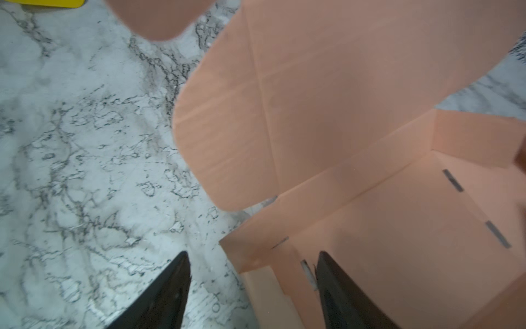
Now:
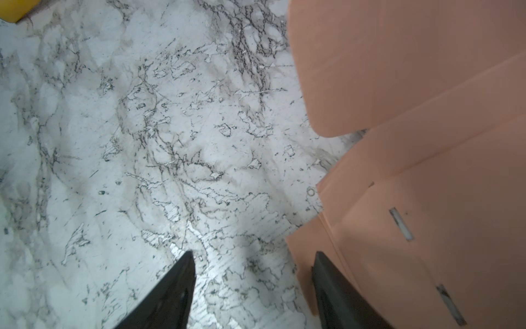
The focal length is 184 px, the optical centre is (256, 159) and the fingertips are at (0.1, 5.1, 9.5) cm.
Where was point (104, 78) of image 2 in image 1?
[2, 119]
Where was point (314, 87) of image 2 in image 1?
[212, 180]
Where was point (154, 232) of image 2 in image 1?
[41, 319]
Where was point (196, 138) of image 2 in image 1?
[113, 197]
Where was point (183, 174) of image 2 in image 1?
[92, 241]
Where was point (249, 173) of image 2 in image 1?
[170, 237]
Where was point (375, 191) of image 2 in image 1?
[288, 245]
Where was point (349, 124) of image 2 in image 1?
[254, 198]
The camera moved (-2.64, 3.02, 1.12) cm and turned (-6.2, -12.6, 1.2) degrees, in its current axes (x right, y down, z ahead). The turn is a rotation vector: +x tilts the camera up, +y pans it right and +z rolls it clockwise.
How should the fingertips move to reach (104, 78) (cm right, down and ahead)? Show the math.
Match in image 1: (2, 119)
Lens distortion: small, but non-square pixels can throw off triangulation
Estimated depth ~ 19.2 cm
Right of the camera ~ -15.9 cm
Down from the camera ~ -7.9 cm
Offset = (right, down, depth) - fingertips = (-15.9, -7.9, 19.2) - (0.1, 5.1, 9.5) = (-16.0, -13.0, 9.7) cm
Is that point where the fingertips would close? no
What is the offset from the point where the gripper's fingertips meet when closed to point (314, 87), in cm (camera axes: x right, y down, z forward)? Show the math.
Match in image 1: (212, 180)
Lens distortion: small, but non-square pixels can throw off triangulation
Estimated depth ~ 8.0 cm
Right of the camera ~ 2.5 cm
Down from the camera ~ -2.9 cm
Offset = (right, down, depth) - fingertips = (2.5, -2.9, 8.0) - (0.1, 5.1, 9.5) = (2.4, -8.0, -1.5) cm
Is that point where the fingertips would close? no
